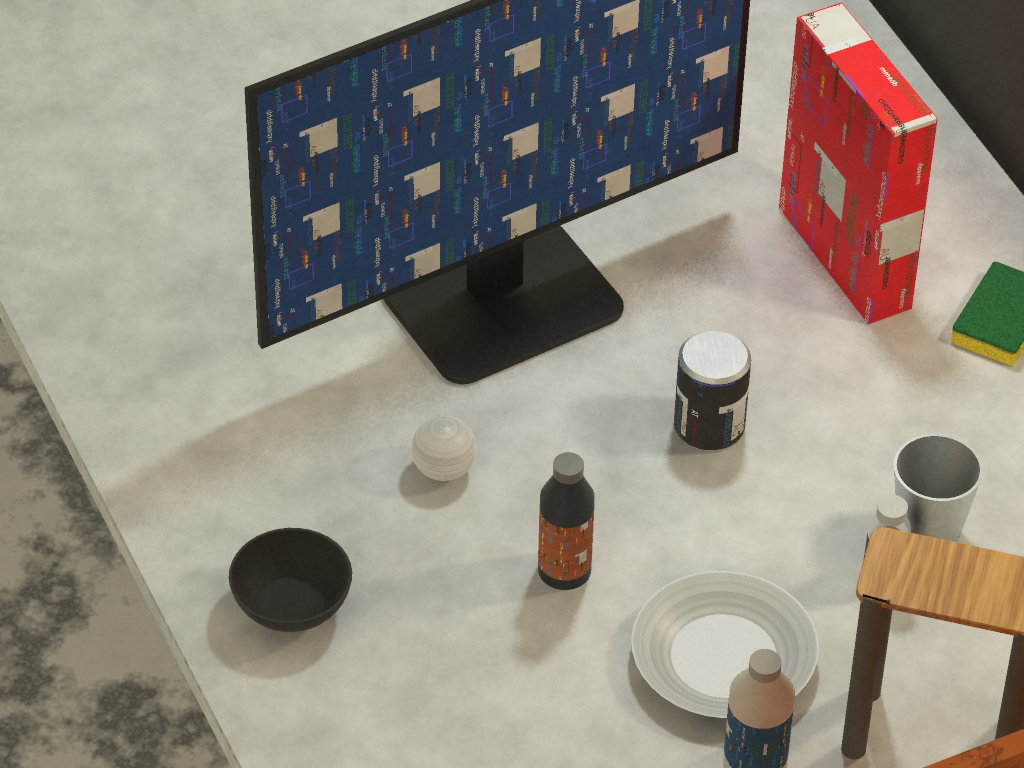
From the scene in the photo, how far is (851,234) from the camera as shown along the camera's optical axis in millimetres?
3903

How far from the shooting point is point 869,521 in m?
3.66

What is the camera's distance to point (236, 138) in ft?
13.52

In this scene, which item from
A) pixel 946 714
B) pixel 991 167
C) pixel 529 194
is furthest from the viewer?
pixel 991 167

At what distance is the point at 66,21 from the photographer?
13.930 feet

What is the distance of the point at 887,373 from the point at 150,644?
108.8 cm

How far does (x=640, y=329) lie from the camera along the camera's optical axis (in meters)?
3.93

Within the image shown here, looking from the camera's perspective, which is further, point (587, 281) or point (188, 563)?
point (587, 281)

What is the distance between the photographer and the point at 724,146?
3.97 m

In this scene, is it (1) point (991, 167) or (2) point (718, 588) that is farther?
(1) point (991, 167)

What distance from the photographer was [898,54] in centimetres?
422.8

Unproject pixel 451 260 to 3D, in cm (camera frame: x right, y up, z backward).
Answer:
(-6.3, 12.9, -385.1)

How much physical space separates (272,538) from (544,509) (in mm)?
278

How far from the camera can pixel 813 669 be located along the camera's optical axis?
3.60 meters

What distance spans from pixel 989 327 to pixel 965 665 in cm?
43.7

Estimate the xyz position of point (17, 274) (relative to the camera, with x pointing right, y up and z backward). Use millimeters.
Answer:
(-531, 118, -3973)

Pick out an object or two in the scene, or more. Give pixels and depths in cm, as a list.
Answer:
- plate (719, 637): 364.5 cm

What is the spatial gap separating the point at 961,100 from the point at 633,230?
1.446ft
